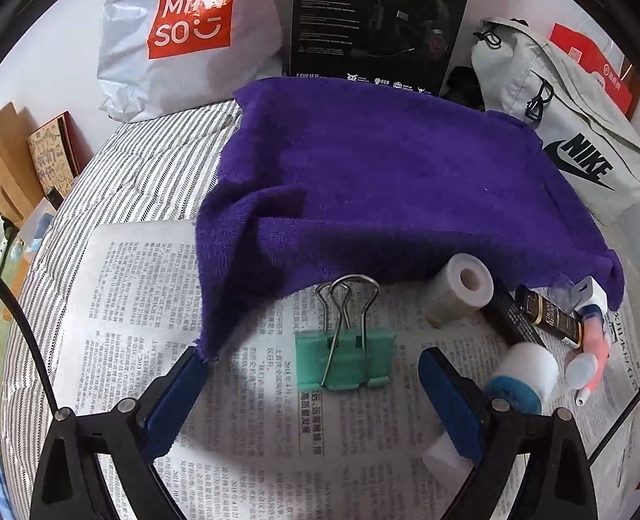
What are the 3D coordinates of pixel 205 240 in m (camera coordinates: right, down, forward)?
(-0.041, -0.007, 0.089)

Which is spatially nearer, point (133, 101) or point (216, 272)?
point (216, 272)

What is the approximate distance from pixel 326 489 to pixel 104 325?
14.0 cm

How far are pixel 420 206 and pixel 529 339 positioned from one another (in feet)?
0.37

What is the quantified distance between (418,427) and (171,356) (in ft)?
0.40

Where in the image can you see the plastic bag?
(190,25)

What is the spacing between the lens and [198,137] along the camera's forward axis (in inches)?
8.43

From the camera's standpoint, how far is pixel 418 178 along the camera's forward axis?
18.7cm

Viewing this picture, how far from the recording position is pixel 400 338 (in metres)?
0.12

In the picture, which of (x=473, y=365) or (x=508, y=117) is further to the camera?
(x=508, y=117)

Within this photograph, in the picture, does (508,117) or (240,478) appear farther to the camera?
(508,117)

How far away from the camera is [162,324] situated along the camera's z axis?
113 mm

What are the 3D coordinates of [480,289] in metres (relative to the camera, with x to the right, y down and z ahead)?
(0.076, 0.013, 0.108)

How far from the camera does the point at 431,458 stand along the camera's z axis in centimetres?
8.5

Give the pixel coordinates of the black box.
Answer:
(374,28)

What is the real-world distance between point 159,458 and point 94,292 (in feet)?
0.34

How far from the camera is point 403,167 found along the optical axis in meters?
0.19

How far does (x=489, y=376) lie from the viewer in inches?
4.39

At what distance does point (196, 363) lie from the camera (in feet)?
0.30
